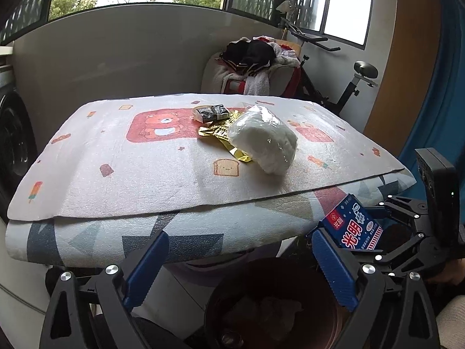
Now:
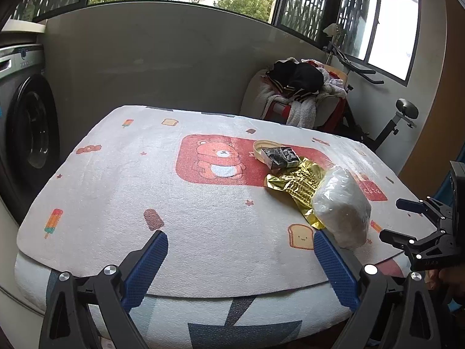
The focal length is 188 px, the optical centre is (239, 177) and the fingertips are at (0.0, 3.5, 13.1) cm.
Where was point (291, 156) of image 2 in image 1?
[221, 111]
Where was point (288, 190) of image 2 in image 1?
[216, 134]
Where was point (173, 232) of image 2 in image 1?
[119, 175]
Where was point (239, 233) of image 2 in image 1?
[169, 169]
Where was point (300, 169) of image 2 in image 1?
[230, 119]
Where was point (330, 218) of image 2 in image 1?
[243, 142]
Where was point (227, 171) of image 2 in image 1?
[167, 131]
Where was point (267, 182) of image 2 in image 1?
[199, 132]
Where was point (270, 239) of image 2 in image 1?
[195, 170]
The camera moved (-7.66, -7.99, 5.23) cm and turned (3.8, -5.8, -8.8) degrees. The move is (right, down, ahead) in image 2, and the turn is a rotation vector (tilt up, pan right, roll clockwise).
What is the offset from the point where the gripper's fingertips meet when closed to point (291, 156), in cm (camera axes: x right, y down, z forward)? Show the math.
Match in image 1: (221, 111)
Lens distortion: small
With the camera's turn undone = (221, 111) rotated by (-3.8, 5.8, 8.8) degrees = (249, 124)
Parallax in x = 249 - 291 = -42 px
Pixels from centre = 249 - 239 = 10 px
Depth = (focal length · move right - pixels from centre · move ahead) / parallax = (188 · (-7.66) - 10 · 5.23) / (-42) = (-1440.08 - 52.3) / (-42) = -1492.38 / (-42) = 35.5 cm
Right of the camera ≈ 10.1 cm
Down from the camera ≈ -4.1 cm
Offset = (right, down, depth) - fingertips = (10.1, -4.1, 35.5) - (0.0, 3.5, 13.1) = (10.1, -7.6, 22.4) cm
If I closed now, would that point be between the fingertips? no
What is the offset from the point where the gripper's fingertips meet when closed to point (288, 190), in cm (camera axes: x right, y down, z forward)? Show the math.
Match in image 1: (216, 134)
Lens distortion: small
With the camera's turn undone = (216, 134) rotated by (-3.8, 5.8, 8.8) degrees = (241, 146)
Parallax in x = 241 - 288 = -47 px
Pixels from centre = 241 - 239 = 2 px
Depth = (focal length · move right - pixels from centre · move ahead) / parallax = (188 · (-7.66) - 2 · 5.23) / (-47) = (-1440.08 - 10.46) / (-47) = -1450.54 / (-47) = 30.9 cm
Right of the camera ≈ 8.4 cm
Down from the camera ≈ 2.1 cm
Offset = (right, down, depth) - fingertips = (8.4, 2.1, 30.9) - (0.0, 3.5, 13.1) = (8.4, -1.4, 17.8) cm
If I closed now, would that point be between the fingertips? no
